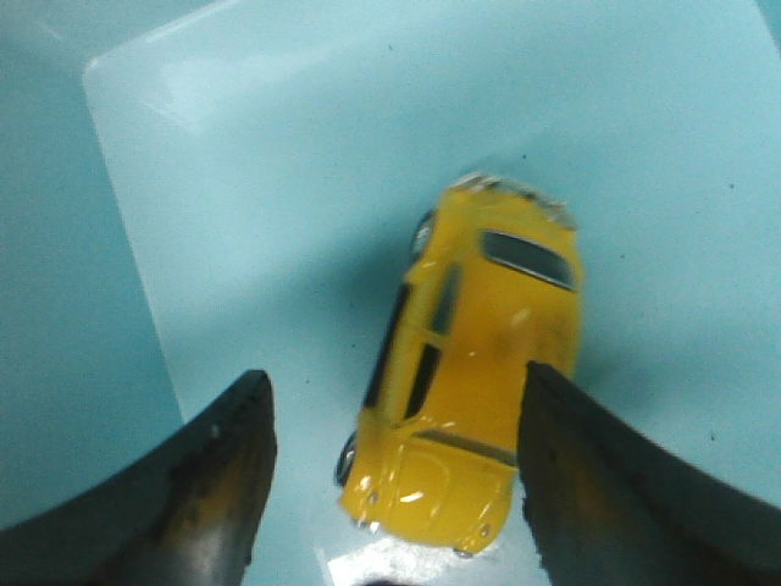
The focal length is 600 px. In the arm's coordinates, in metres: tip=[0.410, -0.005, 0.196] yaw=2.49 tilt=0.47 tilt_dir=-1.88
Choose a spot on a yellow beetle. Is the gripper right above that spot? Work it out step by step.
Yellow beetle: pixel (489, 298)
Where the gripper would land: (407, 414)
Gap right in the image ≈ 0.020 m
Gap up in the image ≈ 0.029 m
Image right, in the arm's axes = (cos(yaw), sin(yaw)) = (cos(2.49), sin(2.49)) = (-0.795, 0.606)
Image up, in the arm's axes = (-sin(yaw), cos(yaw)) = (-0.606, -0.795)
Move = gap right * image right + gap up * image up = 0.020 * (-0.795, 0.606) + 0.029 * (-0.606, -0.795) = (-0.033, -0.011) m
New position = tip + move = (0.410, -0.005) + (-0.033, -0.011) = (0.377, -0.016) m
Distance to move = sqrt((-0.033)^2 + (-0.011)^2) = 0.035 m
Lined up (within 0.02 m)? 0.035 >= 0.02, so no
